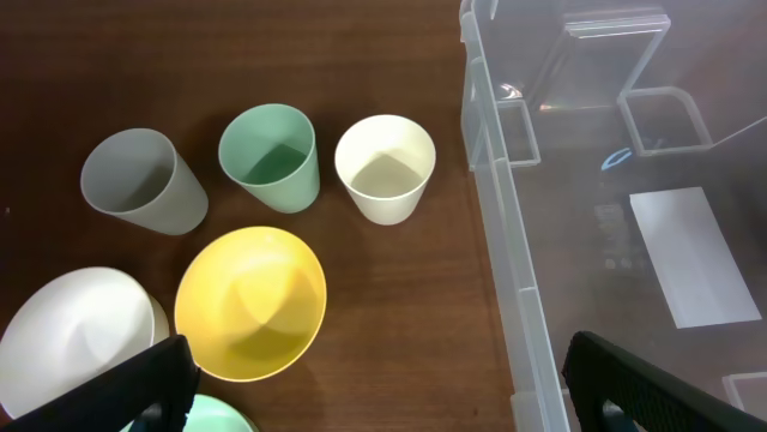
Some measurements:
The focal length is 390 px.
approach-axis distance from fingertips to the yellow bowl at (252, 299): 0.207m.
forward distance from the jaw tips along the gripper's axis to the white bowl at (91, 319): 0.193m.
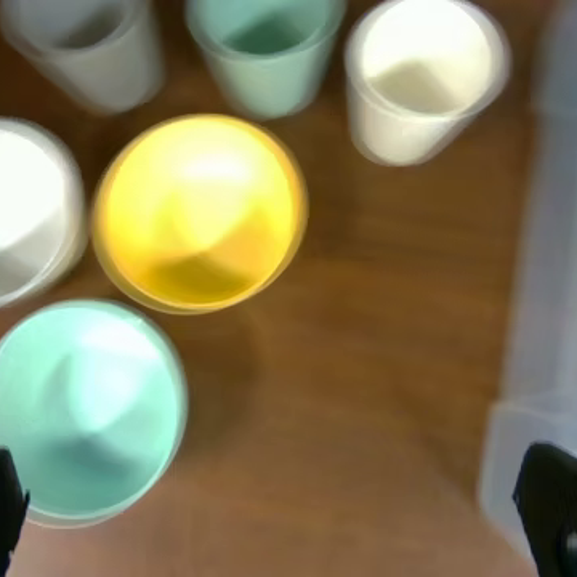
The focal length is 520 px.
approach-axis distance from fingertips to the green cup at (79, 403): 0.197m.
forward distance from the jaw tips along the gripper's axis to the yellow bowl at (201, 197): 0.275m.
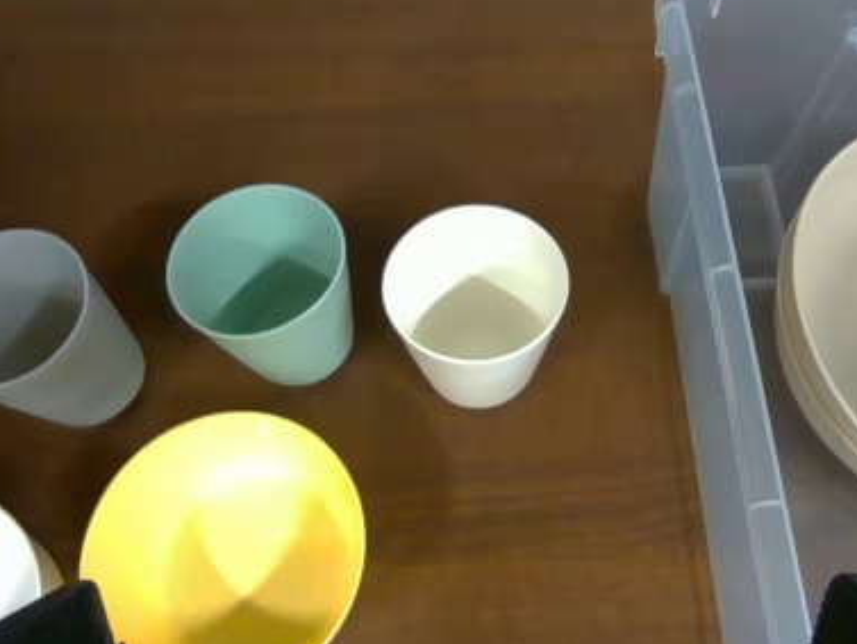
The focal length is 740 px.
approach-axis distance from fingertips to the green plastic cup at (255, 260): 0.280m.
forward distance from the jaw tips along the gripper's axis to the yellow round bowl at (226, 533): 0.206m.
